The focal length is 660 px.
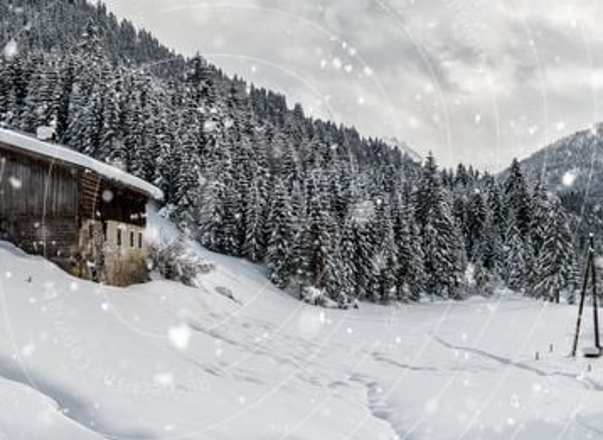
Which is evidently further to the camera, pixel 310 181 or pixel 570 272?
pixel 570 272

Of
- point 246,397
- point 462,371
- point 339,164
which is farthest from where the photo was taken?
point 339,164

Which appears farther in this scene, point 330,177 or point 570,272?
point 570,272

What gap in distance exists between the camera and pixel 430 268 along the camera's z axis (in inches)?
2904

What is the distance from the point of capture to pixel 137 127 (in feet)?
189

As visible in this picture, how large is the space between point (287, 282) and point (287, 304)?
471 centimetres

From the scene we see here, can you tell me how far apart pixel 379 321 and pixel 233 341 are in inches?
1219

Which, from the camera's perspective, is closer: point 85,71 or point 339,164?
point 85,71

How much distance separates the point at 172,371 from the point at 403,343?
30.1 metres

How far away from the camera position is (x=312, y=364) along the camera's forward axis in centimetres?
2640

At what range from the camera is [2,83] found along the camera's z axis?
64248mm

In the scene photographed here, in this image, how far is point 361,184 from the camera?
74.9m

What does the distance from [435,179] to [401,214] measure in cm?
1296

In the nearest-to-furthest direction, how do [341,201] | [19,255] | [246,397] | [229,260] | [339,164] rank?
[246,397], [19,255], [229,260], [341,201], [339,164]

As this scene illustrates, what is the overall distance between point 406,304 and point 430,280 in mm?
7470

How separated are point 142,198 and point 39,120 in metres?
33.7

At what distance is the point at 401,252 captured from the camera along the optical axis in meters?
68.3

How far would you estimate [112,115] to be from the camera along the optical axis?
185 feet

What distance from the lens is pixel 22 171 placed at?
2373 centimetres

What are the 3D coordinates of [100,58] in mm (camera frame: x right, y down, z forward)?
(-20191, -16117, 64226)

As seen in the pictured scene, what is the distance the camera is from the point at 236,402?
14.4 m

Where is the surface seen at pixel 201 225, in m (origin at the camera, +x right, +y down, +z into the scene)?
(-9.17, 0.49, 58.50)

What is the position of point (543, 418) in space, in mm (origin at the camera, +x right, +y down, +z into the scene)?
(6604, 5589, 19252)
